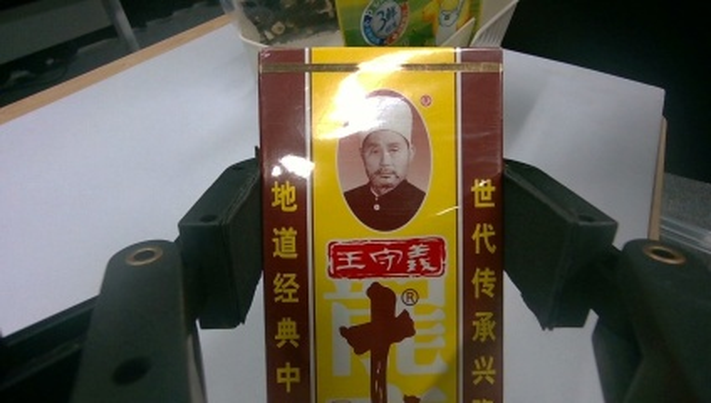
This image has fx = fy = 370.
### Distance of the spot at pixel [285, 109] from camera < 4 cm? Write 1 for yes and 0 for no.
0

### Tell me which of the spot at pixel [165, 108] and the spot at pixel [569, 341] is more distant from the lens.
the spot at pixel [165, 108]

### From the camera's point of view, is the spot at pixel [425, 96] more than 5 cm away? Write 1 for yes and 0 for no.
1

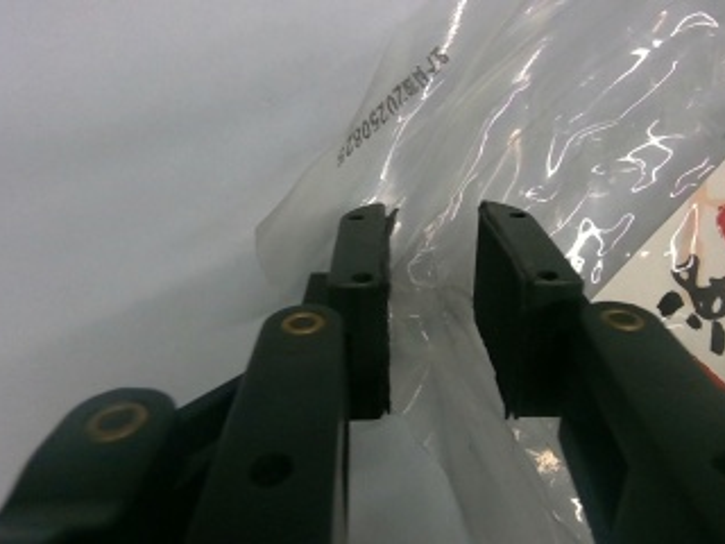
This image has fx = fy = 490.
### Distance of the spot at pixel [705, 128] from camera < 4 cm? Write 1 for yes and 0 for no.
0

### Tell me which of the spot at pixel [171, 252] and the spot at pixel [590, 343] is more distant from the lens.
the spot at pixel [171, 252]

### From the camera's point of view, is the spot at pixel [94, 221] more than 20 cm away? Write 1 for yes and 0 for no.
0

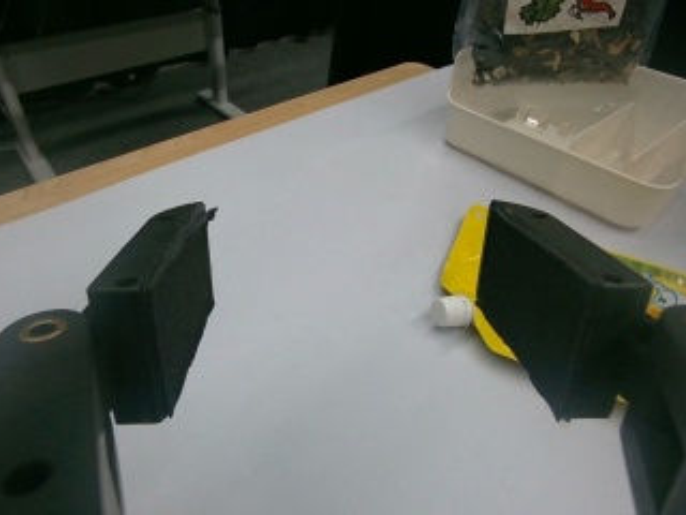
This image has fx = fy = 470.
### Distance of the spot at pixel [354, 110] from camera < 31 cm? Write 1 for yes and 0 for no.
0

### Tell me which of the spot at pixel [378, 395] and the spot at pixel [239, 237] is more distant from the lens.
the spot at pixel [239, 237]

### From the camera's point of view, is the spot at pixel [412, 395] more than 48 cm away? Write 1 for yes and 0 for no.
0

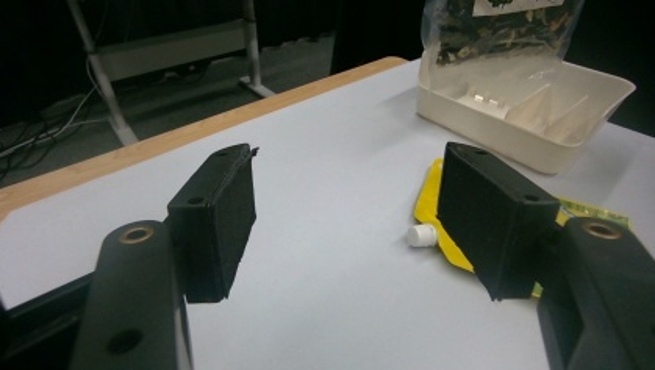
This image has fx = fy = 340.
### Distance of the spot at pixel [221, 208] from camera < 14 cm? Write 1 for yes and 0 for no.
1

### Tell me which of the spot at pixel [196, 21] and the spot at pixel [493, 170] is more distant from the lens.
the spot at pixel [196, 21]

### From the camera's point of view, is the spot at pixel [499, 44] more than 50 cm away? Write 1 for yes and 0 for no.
0

